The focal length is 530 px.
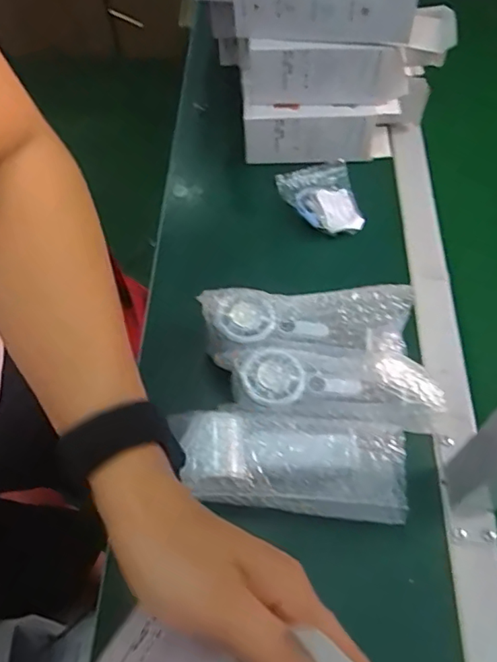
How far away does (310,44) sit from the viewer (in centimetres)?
59.7

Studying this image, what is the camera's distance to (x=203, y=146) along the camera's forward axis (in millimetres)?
746

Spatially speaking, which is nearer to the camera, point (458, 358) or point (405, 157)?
point (458, 358)

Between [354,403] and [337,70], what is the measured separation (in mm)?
401

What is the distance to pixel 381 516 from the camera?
44.9 cm

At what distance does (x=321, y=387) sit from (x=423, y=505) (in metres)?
0.140

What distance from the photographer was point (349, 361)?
0.476 m

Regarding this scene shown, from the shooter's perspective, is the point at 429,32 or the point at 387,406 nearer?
the point at 387,406

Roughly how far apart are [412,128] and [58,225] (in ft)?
1.908

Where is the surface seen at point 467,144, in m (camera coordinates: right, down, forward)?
(0.408, -0.348, 0.986)

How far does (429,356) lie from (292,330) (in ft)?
0.525

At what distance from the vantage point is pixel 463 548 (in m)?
0.457

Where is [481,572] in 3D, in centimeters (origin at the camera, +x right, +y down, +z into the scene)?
(19.6, 20.4, 44.7)

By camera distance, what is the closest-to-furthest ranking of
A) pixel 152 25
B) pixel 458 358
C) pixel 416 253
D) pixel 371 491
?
pixel 371 491
pixel 458 358
pixel 416 253
pixel 152 25

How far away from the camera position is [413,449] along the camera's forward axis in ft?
1.663

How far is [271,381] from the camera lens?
47.5 centimetres

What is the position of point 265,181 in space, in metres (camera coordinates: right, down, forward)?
(0.023, -0.199, 0.702)

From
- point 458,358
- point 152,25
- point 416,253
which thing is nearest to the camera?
point 458,358

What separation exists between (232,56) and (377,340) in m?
0.524

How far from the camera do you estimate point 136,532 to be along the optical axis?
0.243 meters

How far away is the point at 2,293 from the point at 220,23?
1.920 ft

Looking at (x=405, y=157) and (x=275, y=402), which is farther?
(x=405, y=157)

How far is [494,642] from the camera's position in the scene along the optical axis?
424 mm
